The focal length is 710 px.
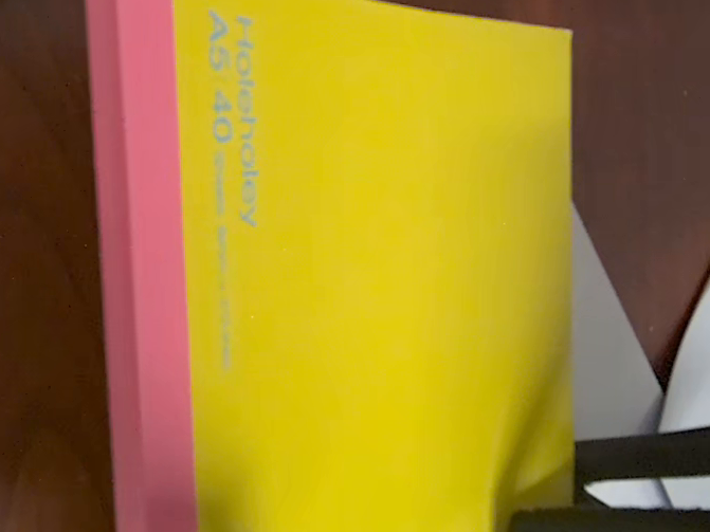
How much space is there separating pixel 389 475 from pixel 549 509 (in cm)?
5.7

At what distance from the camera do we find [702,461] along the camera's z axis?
20.5cm

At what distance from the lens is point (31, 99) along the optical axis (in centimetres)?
11.2

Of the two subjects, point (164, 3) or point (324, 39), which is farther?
point (324, 39)

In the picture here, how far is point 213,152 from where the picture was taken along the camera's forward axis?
9.4cm

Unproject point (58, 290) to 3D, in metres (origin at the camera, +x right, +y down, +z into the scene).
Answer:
(-0.053, 0.004, 0.118)

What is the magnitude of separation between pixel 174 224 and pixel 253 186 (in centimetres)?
1.7

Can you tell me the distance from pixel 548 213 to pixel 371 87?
83 mm

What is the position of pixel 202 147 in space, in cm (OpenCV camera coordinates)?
(-2.1, -1.5, 9.3)

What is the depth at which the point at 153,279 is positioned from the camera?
0.284 ft

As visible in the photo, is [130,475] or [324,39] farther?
[324,39]

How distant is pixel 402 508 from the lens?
0.146m

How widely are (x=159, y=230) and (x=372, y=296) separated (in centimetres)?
5.4

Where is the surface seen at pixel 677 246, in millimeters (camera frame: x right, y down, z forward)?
(112, -7, 281)

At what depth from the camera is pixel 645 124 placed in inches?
10.27

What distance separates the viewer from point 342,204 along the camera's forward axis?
0.402 feet

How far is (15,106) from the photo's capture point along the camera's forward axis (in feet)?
0.363

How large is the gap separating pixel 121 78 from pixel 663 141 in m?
0.232

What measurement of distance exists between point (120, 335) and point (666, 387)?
0.240 m

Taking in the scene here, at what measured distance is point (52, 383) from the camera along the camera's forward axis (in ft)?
0.388
